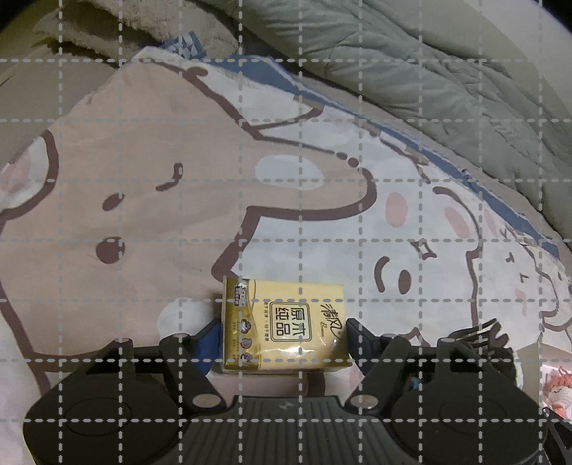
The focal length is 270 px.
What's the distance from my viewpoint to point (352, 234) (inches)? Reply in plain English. I'd say 8.9 inches.
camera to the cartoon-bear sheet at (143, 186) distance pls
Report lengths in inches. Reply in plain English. 7.8 inches or so.
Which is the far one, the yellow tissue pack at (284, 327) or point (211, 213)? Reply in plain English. Point (211, 213) is further away.
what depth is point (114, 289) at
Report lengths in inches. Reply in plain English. Roughly 6.0 inches.
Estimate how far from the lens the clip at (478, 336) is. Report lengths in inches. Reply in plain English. Maybe 7.0 inches.
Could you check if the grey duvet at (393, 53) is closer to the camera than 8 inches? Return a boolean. False
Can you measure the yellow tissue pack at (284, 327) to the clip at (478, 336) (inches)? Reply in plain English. They're about 6.9 inches apart.
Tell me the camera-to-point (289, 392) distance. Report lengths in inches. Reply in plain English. The depth is 6.1 inches.
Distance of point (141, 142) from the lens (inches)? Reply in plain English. It's roughly 8.4 inches from the lens.
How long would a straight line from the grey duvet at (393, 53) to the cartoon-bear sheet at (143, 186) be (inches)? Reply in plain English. approx 19.9 inches
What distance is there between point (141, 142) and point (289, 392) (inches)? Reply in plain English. I get 9.9 inches.
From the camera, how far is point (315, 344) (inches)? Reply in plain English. Approximately 5.3 inches.
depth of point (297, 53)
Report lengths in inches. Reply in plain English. Around 14.3 inches.
